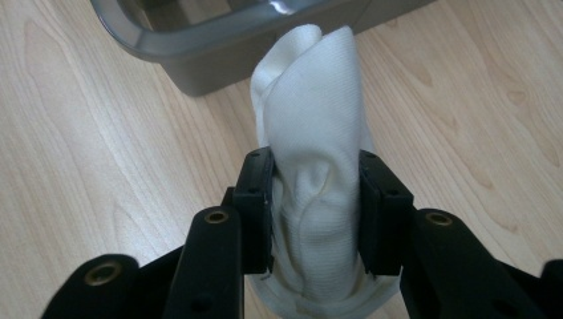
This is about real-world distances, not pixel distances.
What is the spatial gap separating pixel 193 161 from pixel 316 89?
0.110m

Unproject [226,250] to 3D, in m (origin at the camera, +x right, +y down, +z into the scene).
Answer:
(-0.011, 0.019, 0.061)

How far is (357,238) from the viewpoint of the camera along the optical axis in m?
0.091

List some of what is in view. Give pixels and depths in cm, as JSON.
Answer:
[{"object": "white cloth", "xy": [312, 165], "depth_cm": 9.3}, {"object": "box wall", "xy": [219, 63], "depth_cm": 14.9}]

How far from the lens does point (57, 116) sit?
0.171 m

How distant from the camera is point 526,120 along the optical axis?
0.216 meters

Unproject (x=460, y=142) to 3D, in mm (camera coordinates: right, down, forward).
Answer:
(129, -12, 205)

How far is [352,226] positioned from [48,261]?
0.559 ft

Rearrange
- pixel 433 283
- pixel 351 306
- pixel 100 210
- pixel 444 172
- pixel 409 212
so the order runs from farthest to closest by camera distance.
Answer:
pixel 444 172
pixel 100 210
pixel 351 306
pixel 409 212
pixel 433 283

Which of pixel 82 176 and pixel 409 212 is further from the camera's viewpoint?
pixel 82 176

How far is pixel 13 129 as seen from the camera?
0.166m

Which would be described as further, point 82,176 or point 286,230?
point 82,176

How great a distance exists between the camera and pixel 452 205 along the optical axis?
198 mm

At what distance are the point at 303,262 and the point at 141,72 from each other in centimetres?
15.8

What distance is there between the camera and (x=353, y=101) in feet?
0.304

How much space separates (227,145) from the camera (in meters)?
0.182

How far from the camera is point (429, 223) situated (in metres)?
0.068

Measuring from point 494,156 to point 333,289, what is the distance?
186 millimetres
